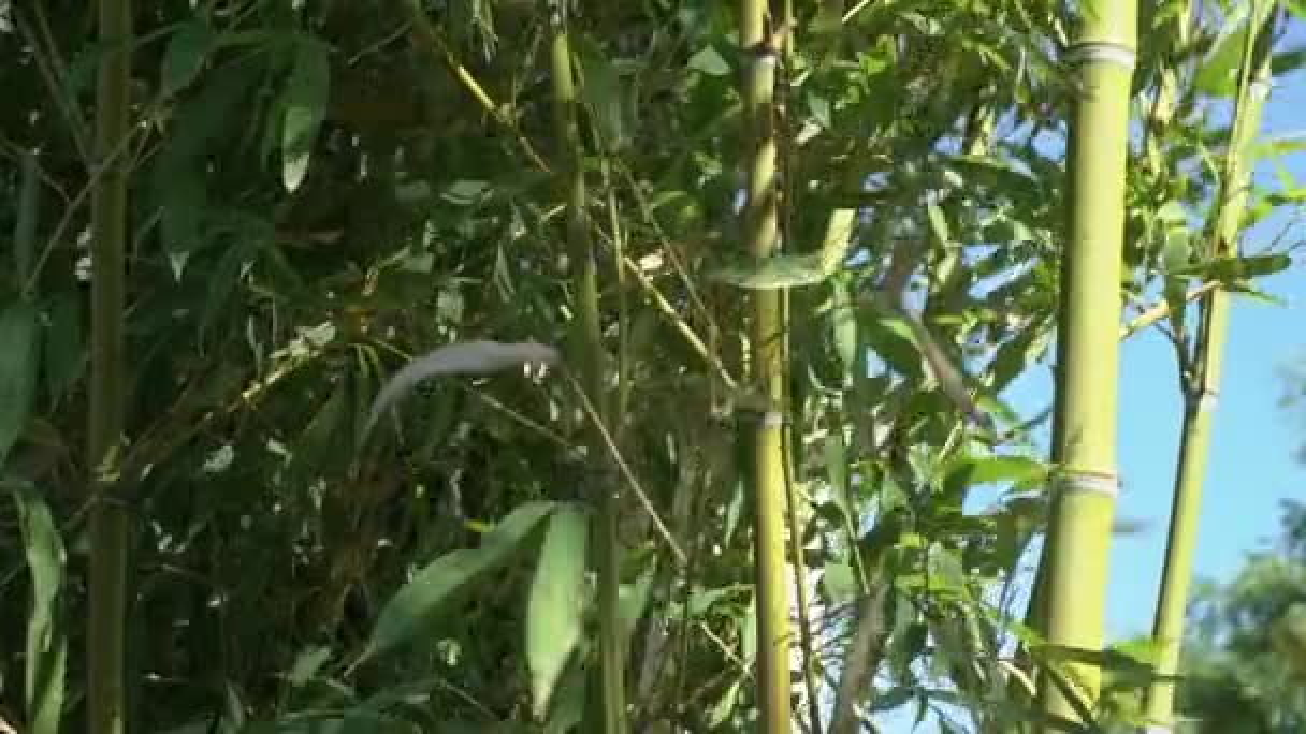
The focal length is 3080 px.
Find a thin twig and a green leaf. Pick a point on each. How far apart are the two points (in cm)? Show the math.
Thin twig: at (626, 471), depth ≈ 201.2 cm
Green leaf: at (555, 604), depth ≈ 198.8 cm
Gap in the image plane ≈ 9.6 cm
Depth gap = 201.2 − 198.8 = 2.4 cm
Straight-line distance = √(gap in the image plane² + depth gap²) = √(9.6² + 2.4²) = 9.9 cm
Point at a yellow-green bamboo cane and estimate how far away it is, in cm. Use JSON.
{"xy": [1206, 393], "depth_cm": 241.1}
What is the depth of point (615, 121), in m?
2.119
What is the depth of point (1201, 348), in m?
2.433
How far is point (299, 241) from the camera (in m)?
2.567
